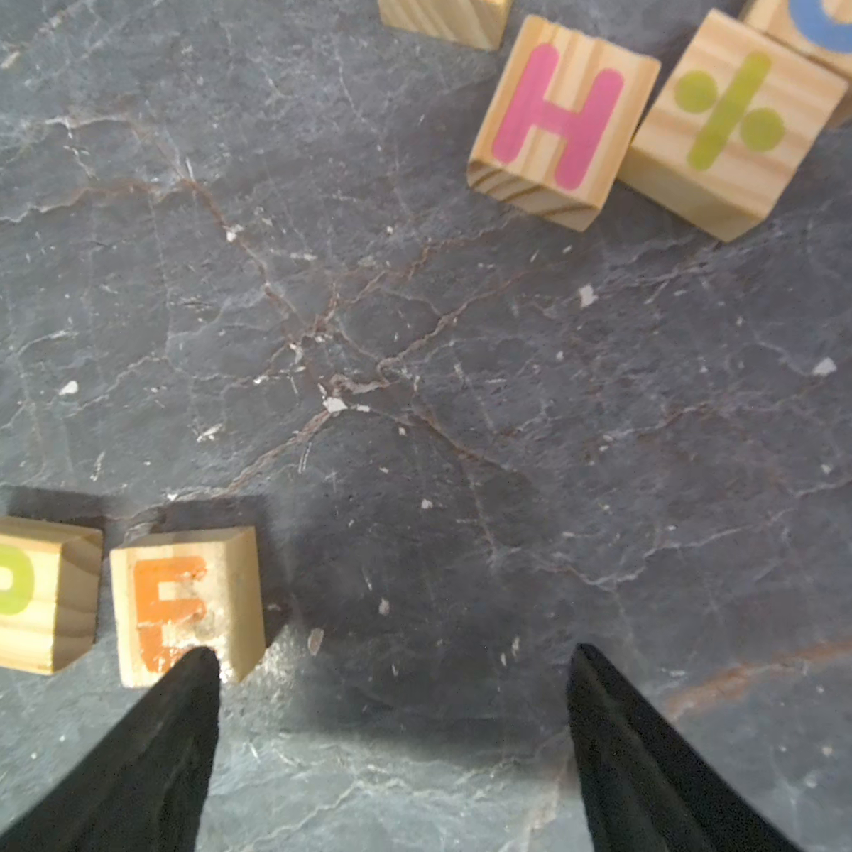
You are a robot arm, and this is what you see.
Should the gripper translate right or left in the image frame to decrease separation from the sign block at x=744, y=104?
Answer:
right
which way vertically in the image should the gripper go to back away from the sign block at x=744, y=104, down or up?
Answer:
down
